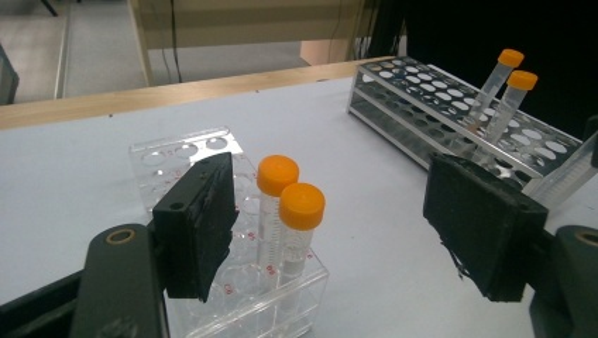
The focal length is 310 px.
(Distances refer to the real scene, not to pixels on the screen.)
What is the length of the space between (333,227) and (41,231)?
0.798 ft

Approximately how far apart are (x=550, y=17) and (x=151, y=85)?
1.631 meters

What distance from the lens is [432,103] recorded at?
0.337 meters

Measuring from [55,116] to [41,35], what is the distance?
254.0 cm

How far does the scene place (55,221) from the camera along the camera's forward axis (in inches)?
10.00

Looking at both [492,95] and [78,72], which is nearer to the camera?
[492,95]

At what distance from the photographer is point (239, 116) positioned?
0.407 metres

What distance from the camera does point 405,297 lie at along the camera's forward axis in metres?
0.238

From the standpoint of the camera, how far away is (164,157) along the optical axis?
0.743 feet

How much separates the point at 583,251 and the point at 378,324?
0.189 m

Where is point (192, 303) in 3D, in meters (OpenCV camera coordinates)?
(-0.052, 0.066, 0.149)

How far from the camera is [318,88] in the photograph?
1.623 ft

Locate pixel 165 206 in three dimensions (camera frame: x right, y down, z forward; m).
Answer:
(-0.030, 0.008, 0.069)

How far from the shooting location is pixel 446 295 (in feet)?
0.799

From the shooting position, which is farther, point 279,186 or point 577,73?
point 577,73

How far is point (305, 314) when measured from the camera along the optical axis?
19.4 centimetres

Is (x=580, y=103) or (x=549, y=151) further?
(x=580, y=103)
